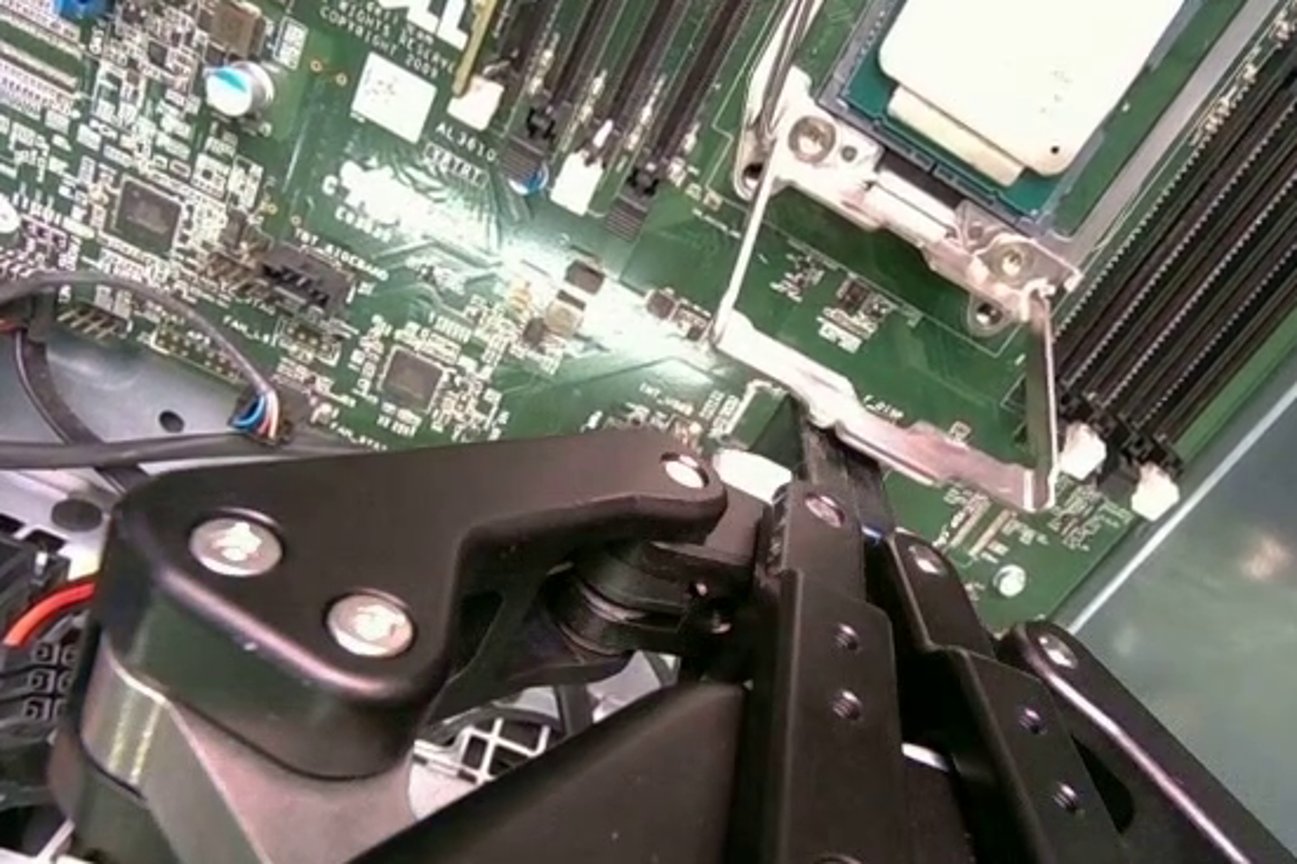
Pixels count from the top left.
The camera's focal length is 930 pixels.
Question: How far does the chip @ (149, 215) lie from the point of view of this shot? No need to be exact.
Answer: 184 mm.

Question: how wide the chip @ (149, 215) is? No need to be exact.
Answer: 12 mm.

